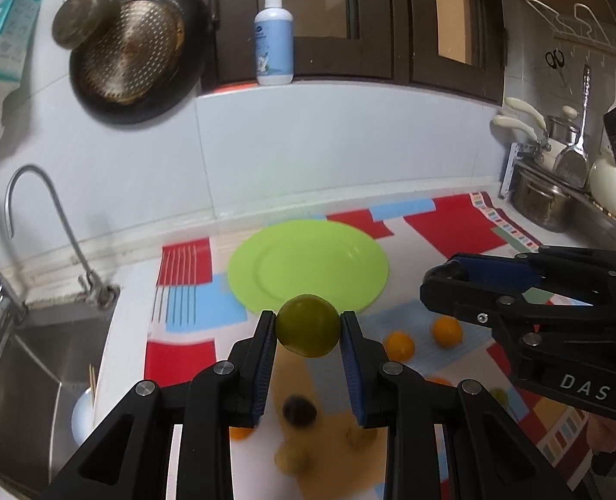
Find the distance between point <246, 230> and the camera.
approx. 438 millimetres
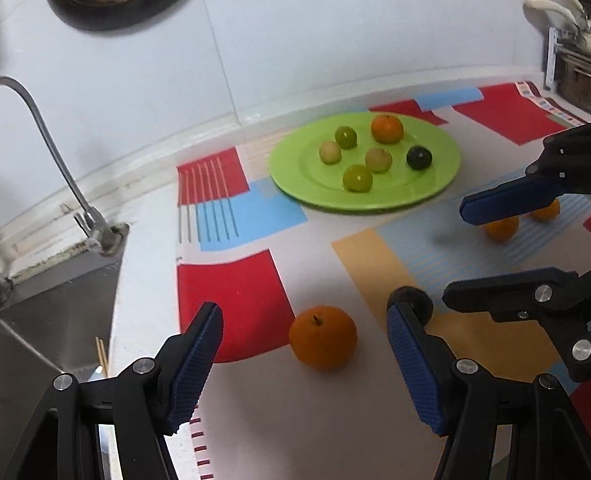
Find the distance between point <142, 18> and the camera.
approx. 254 millimetres
